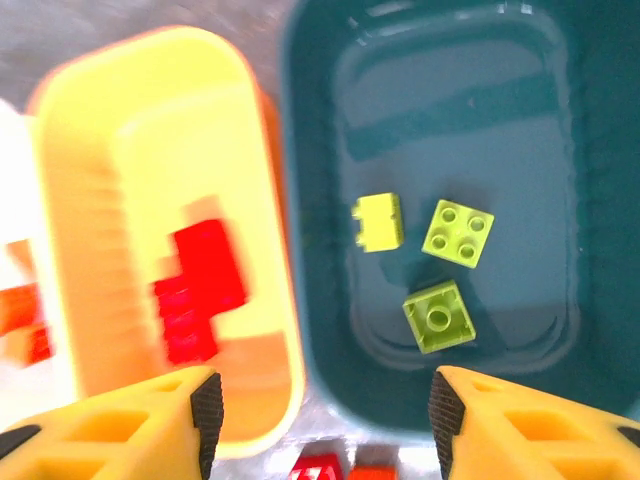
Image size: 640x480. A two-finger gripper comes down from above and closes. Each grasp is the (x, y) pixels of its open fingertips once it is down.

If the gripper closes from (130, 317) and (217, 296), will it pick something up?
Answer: No

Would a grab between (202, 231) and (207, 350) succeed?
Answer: No

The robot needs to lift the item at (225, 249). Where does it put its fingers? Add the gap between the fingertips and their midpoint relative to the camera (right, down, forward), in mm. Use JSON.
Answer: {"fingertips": [[182, 221], [242, 320]], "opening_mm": 85, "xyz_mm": [-81, 24, 284]}

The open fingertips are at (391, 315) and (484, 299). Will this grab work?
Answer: Yes

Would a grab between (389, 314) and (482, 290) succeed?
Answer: Yes

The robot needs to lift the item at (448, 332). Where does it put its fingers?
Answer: [[396, 325], [482, 298]]

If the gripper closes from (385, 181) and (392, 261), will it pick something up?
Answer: Yes

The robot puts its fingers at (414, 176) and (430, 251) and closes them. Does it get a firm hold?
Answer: No

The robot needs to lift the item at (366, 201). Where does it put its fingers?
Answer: [[375, 185], [390, 258]]

